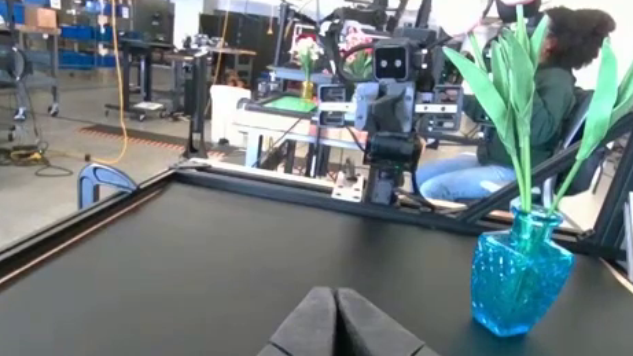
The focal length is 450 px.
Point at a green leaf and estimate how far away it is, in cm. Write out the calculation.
Position in the image: (597, 125)
Edges: (591, 152), (613, 55)
Size in the image = sqrt((613 - 591)^2 + (152 - 55)^2) = 99 px
True size ≈ 7.7 cm
Depth = focal length * true size / size in the image = 450 * 7.7 / 99 = 35.0 cm
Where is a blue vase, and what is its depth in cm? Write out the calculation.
Position in the image: (521, 268)
Edges: (488, 327), (546, 212)
Size in the image = sqrt((546 - 488)^2 + (327 - 212)^2) = 129 px
True size ≈ 12.6 cm
Depth = focal length * true size / size in the image = 450 * 12.6 / 129 = 44.0 cm
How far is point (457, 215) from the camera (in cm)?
73.4
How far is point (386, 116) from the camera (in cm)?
56.8
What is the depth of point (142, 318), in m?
0.398
